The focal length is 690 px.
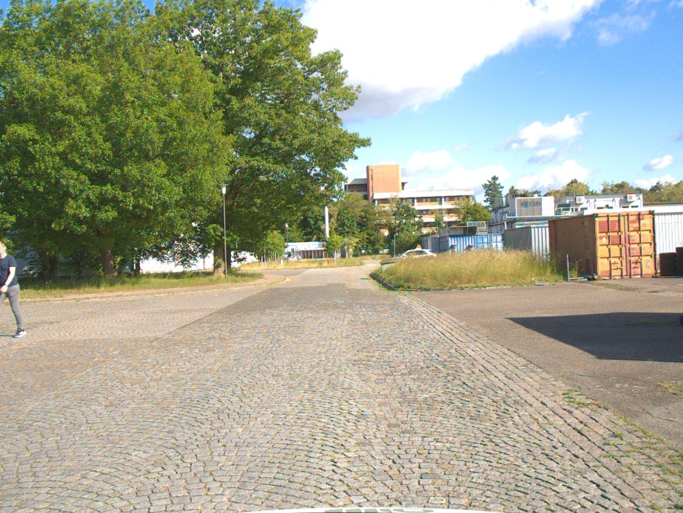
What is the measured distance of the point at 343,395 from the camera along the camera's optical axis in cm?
755

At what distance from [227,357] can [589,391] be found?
5451mm

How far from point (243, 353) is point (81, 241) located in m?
22.7

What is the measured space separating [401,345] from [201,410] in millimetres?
5101

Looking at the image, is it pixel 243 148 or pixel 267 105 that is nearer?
pixel 267 105

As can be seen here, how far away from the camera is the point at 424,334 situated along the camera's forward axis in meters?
13.1

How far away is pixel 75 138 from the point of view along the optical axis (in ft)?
91.6

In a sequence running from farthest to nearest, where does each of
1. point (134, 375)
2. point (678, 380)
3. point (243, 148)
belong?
point (243, 148) → point (134, 375) → point (678, 380)

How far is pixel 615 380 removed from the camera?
7966mm

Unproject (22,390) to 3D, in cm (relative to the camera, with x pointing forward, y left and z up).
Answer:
(846, 391, -156)

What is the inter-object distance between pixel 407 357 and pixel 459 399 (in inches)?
115

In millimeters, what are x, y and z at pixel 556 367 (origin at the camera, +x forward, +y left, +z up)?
(8850, -2765, -1358)

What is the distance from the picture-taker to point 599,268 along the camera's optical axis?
90.6 feet

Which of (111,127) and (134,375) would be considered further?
(111,127)

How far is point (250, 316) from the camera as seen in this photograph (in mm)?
17547

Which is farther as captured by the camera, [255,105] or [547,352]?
[255,105]

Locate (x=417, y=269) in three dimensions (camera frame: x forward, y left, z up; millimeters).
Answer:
(29559, -3242, -523)

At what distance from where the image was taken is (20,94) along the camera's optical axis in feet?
86.8

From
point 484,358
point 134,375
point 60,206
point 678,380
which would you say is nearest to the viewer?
point 678,380

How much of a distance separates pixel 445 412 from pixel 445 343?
4.95 m

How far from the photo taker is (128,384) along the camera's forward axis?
8453 mm

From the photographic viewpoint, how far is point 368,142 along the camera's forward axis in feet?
134

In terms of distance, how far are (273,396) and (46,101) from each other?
23.2m
